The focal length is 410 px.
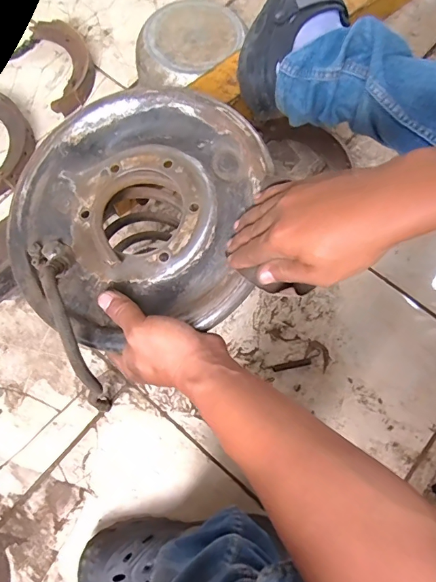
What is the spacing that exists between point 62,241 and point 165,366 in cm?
17.7

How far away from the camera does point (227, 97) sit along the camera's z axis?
1.970 feet

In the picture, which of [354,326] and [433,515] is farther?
[354,326]

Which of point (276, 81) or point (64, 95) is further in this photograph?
point (64, 95)

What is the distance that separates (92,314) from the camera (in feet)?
1.284

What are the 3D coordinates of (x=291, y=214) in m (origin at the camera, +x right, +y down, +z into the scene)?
(0.053, -0.055, 0.295)

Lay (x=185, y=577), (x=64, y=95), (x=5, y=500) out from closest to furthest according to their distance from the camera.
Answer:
(x=185, y=577) < (x=5, y=500) < (x=64, y=95)

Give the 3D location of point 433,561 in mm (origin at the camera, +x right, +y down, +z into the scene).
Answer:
(108, 136, 208)

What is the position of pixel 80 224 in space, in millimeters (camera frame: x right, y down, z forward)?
(-139, -67, 417)

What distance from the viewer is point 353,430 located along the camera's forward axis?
2.062ft

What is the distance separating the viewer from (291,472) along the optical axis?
25.9 cm

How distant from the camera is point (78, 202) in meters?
0.423

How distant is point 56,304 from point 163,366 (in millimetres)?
104

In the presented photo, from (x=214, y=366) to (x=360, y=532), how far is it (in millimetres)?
150

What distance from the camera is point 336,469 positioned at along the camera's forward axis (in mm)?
252

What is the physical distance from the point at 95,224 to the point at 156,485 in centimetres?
40.6

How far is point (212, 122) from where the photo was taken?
16.37 inches

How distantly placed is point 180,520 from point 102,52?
2.829 feet

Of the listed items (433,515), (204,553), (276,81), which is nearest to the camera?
(433,515)

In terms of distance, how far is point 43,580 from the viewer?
57.1cm

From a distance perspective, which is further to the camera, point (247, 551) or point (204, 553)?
point (247, 551)

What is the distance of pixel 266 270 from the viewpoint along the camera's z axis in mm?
333

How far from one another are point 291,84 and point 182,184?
9.32 inches
